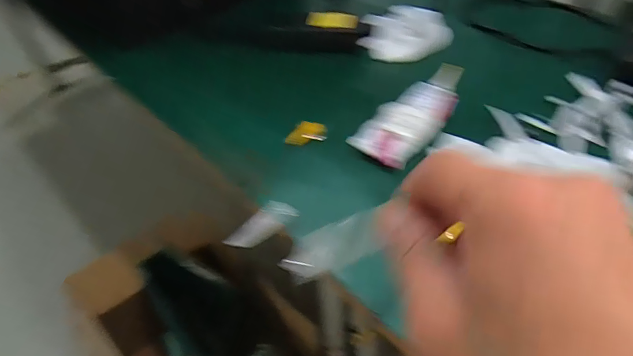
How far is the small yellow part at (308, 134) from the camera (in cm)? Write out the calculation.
Edges: (284, 140), (327, 131)
Real span ≈ 5.0 cm
Apparent span = sqrt((327 - 284)^2 + (140 - 131)^2) = 44 px
Focal length ≈ 440 px
Depth = focal length * real span / apparent span = 440 * 5.0 / 44 = 50.0 cm
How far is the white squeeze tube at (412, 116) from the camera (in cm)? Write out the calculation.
Edges: (371, 159), (462, 68)
Real span ≈ 14.2 cm
Apparent span = sqrt((462 - 371)^2 + (159 - 68)^2) = 129 px
Depth = focal length * real span / apparent span = 440 * 14.2 / 129 = 48.4 cm
